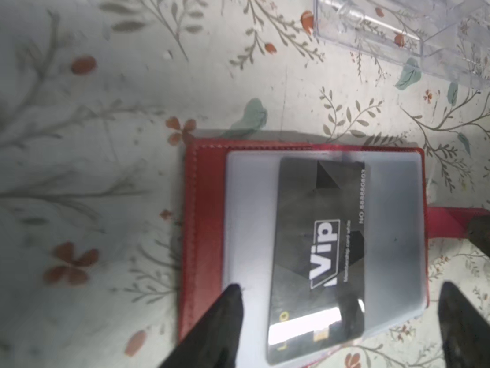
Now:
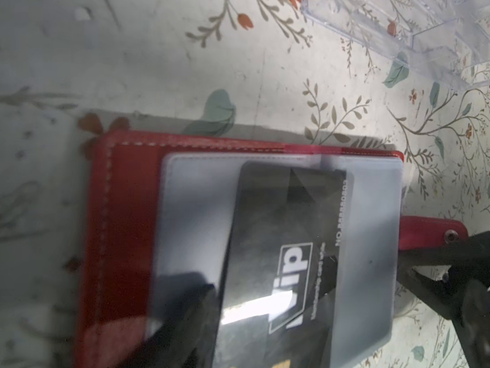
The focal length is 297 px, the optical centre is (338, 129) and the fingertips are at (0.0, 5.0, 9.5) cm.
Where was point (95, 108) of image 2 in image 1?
[175, 114]
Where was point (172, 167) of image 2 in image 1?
[232, 161]
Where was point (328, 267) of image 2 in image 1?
[354, 240]
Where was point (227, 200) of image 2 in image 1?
[271, 185]
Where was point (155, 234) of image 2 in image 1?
[225, 208]
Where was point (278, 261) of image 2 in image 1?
[313, 232]
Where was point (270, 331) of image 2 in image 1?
[311, 287]
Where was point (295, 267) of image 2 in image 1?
[327, 238]
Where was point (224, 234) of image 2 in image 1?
[272, 210]
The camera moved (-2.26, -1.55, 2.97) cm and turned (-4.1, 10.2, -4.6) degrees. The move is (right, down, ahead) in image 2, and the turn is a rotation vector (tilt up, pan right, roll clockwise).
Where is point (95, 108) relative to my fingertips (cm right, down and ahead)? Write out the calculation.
In image 1: (175, 114)
Lens distortion: small
Corrected for the turn = (175, 114) rotated by (4.1, -10.2, 4.6) degrees = (99, 72)
Disparity in y = 72 - 108 = -36 px
Pixels from centre = 72 - 129 = -57 px
Depth = (focal length * move down - pixels from centre * move ahead) / disparity = (297 * (-1.55) - (-57) * 2.97) / (-36) = (-460.35 - (-169.29)) / (-36) = -291.06 / (-36) = 8.1 cm
Right of the camera = (x - centre x) * depth / focal length = (95 - 338) * 8.1 / 297 = -6.6 cm
Down from the camera = (y - centre y) * depth / focal length = (108 - 129) * 8.1 / 297 = -0.6 cm
From the fingertips = (right, down, depth) - fingertips = (-6.6, -0.6, 8.1) - (0.0, 5.0, 9.5) = (-6.6, -5.6, -1.4) cm
Between the fingers? no
